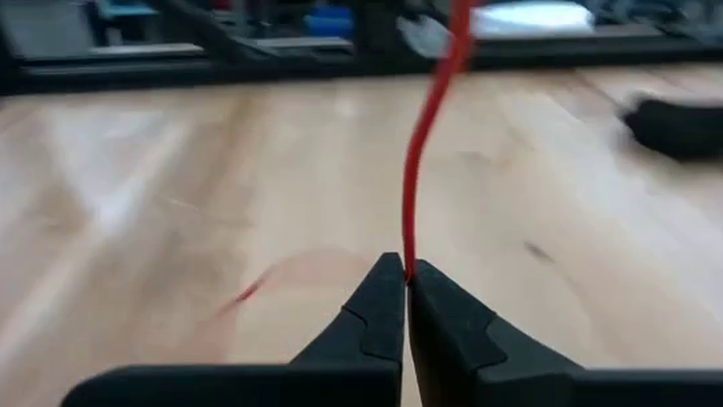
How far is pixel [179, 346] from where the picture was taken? 15.3 cm
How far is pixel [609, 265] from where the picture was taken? 18.1 cm
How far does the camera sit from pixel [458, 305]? 7.7 cm
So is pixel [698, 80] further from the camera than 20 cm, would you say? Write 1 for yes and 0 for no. 1
